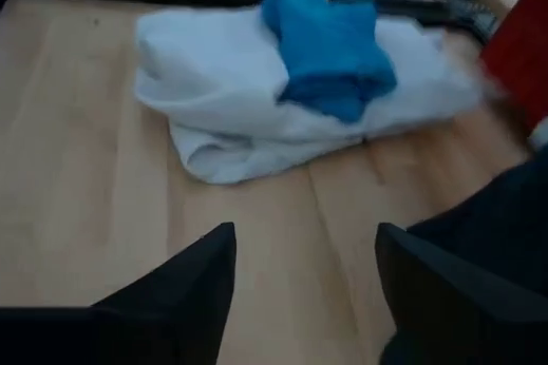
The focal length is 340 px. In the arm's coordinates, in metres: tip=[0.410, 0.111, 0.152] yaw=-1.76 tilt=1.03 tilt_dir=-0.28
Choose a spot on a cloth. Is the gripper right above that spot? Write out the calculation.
Cloth: at (338, 63)
Going straight down, the gripper lands at: (253, 350)
Offset right in the picture ≈ 0.063 m
Offset up in the picture ≈ 0.232 m
Picture right, in the arm's axes = (cos(yaw), sin(yaw)) = (cos(-1.76), sin(-1.76)) = (-0.188, -0.982)
Picture up, in the arm's axes = (-sin(yaw), cos(yaw)) = (0.982, -0.188)
Move = offset right × picture right + offset up × picture up = 0.063 × (-0.188, -0.982) + 0.232 × (0.982, -0.188) = (0.216, -0.105) m
Target = tip + move = (0.410, 0.111) + (0.216, -0.105) = (0.626, 0.006) m
Length of the move = √(0.216² + (-0.105)²) = 0.240 m
Lined up (within 0.02 m)? 0.240 ≥ 0.02, so no
